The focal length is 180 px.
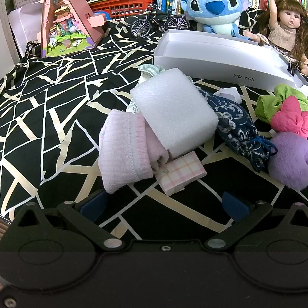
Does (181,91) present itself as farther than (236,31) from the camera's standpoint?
No

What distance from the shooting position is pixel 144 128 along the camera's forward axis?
13.6 cm

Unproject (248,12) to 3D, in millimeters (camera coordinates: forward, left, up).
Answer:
(356, -286, 445)

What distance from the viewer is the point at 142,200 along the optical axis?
0.492 ft

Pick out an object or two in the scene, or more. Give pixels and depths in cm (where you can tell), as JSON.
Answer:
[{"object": "empty white box", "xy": [216, 59]}, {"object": "white foam block", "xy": [174, 113], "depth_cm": 12.8}, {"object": "pink toy house", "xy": [70, 25], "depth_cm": 34.6}, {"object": "folded pink cloth", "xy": [124, 149], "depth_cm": 13.4}, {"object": "model bicycle", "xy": [159, 20], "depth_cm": 40.7}, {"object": "navy floral pouch", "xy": [237, 128], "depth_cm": 13.2}]

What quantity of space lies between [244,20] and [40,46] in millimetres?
626

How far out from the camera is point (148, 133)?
13.5 cm

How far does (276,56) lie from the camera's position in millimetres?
324

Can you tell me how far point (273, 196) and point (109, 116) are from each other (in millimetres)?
172

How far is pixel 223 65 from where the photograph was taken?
0.233 meters

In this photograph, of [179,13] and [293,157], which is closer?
[293,157]

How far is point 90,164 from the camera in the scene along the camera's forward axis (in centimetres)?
17.1

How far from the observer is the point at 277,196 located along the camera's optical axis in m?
0.141

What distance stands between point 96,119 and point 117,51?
0.805 ft

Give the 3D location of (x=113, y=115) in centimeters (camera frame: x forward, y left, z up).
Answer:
(14.1, 3.4, 3.1)

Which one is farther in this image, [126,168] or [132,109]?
[132,109]

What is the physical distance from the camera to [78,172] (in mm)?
166

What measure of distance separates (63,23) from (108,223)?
1.653ft
